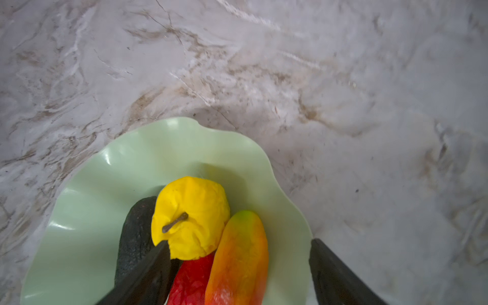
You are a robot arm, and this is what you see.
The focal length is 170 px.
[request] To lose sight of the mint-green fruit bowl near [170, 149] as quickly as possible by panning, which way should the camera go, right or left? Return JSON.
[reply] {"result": "right"}
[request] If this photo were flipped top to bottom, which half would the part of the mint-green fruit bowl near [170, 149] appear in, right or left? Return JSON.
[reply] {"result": "left"}
